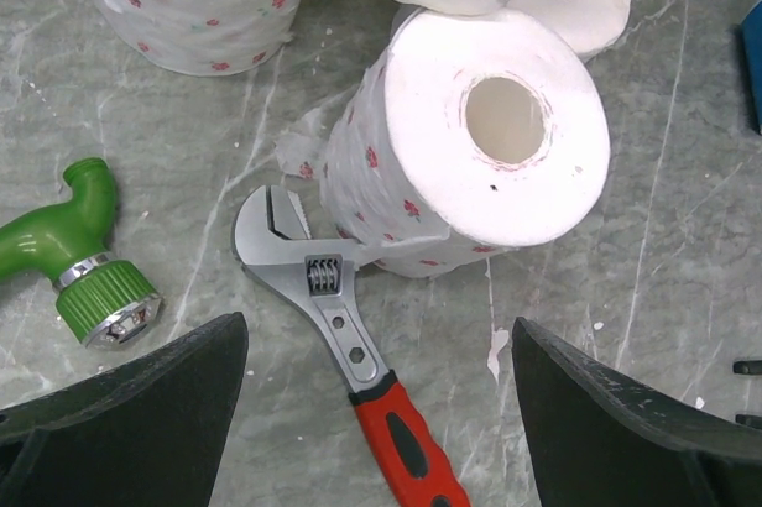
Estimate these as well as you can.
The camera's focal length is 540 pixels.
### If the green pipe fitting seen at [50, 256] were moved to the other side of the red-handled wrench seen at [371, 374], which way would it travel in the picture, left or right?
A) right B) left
A

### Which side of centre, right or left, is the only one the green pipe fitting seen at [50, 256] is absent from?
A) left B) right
B

